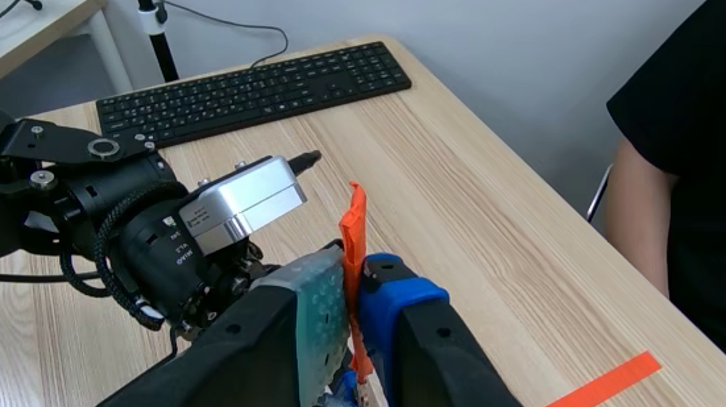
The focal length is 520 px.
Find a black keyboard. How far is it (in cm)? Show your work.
Location: (190, 111)
Opposite edges: (102, 129), (398, 65)
Apparent size = sqrt((398 - 102)^2 + (129 - 65)^2) = 303 px
Actual size ≈ 42.2 cm
Depth = focal length * actual size / apparent size = 520 * 42.2 / 303 = 72.4 cm
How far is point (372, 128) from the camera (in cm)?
70.7
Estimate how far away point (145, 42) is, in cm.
101.3
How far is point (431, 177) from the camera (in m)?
0.65
